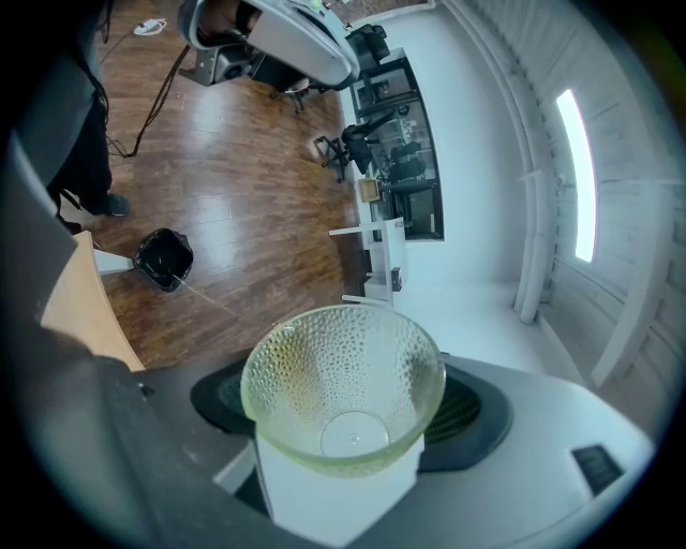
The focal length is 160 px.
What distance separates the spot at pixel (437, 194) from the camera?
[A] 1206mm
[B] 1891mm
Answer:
B
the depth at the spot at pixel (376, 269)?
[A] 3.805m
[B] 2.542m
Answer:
B
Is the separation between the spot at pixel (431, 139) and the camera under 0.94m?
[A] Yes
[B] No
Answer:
B
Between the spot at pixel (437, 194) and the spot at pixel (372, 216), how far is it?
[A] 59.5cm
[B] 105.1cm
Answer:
B
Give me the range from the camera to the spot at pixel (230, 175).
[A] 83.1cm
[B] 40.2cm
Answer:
A
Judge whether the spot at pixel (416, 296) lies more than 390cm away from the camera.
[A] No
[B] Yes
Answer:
A
